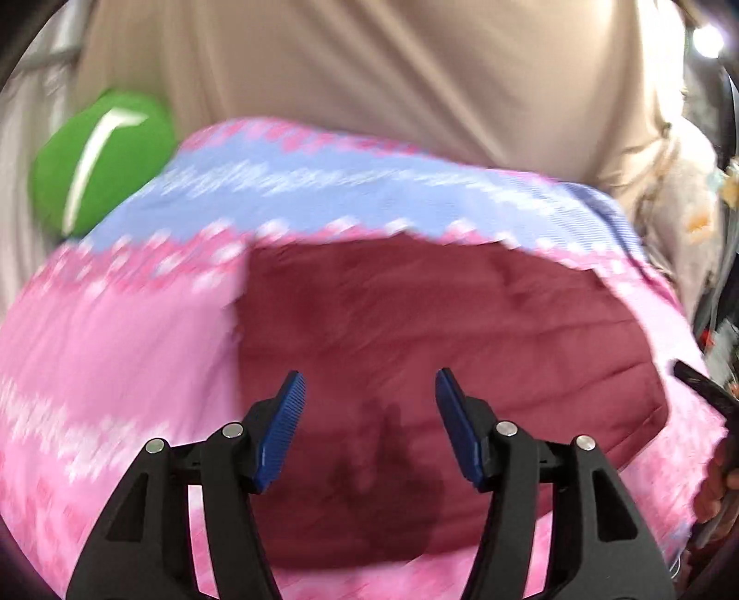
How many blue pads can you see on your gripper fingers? There are two blue pads, one on each finger.
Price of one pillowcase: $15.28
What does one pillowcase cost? $15.28
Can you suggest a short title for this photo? Gripper above a maroon cloth
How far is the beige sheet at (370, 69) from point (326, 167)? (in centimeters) around 22.2 cm
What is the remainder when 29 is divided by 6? The remainder is 5, because 6 times 4 is 24.
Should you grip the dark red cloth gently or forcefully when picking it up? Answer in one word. Gently
